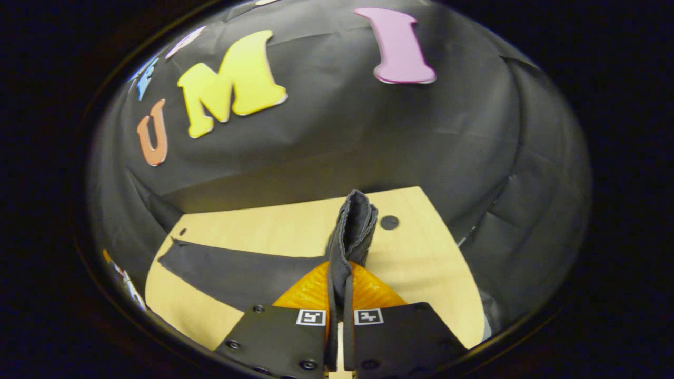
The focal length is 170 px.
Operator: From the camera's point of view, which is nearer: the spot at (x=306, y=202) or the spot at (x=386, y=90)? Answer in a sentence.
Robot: Between the spot at (x=306, y=202) and the spot at (x=386, y=90), the one that comes first in depth is the spot at (x=386, y=90).
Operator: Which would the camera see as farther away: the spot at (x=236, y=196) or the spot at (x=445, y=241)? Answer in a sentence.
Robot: Of the spot at (x=236, y=196) and the spot at (x=445, y=241), the one sitting further away is the spot at (x=236, y=196).
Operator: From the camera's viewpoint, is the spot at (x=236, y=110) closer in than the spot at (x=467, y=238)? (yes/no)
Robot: Yes.
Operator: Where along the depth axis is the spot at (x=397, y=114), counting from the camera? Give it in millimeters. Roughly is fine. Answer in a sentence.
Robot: The estimated depth of the spot at (x=397, y=114) from the camera is 339 mm.
